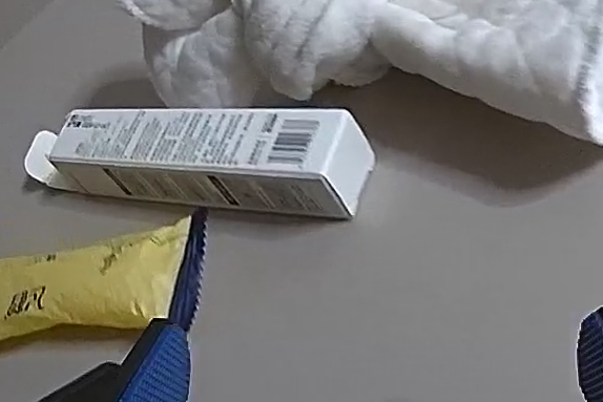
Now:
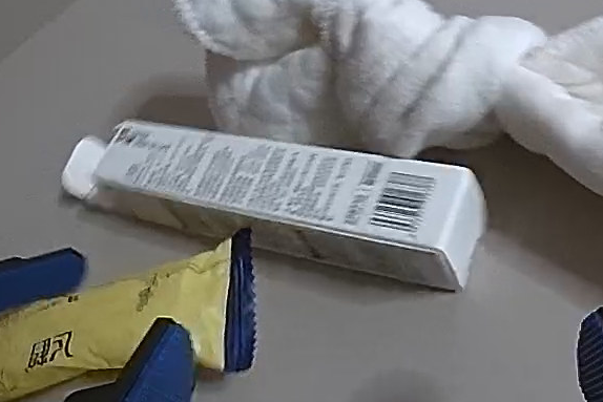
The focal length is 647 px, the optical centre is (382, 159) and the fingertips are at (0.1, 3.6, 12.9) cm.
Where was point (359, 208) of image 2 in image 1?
[260, 150]
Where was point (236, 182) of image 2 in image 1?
[163, 144]
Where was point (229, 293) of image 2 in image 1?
[181, 264]
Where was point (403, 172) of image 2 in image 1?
[295, 119]
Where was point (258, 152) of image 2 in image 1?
[181, 118]
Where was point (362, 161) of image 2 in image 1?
[263, 114]
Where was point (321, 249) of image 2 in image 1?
[234, 193]
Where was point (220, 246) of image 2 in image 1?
[178, 222]
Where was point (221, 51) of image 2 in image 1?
[153, 24]
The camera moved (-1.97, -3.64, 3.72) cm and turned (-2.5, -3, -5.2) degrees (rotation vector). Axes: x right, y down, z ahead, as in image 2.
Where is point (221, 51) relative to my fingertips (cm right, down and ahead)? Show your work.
Match in image 1: (153, 24)
Lens distortion: too large to triangulate
Depth ≈ 20.4 cm
Right of the camera ≈ -5.2 cm
Down from the camera ≈ -3.5 cm
From the fingertips = (right, down, depth) − fingertips = (-5.2, -3.5, 20.4) − (0.1, 3.6, 12.9) = (-5.3, -7.1, 7.5) cm
Would closing now pinch that exact spot? no
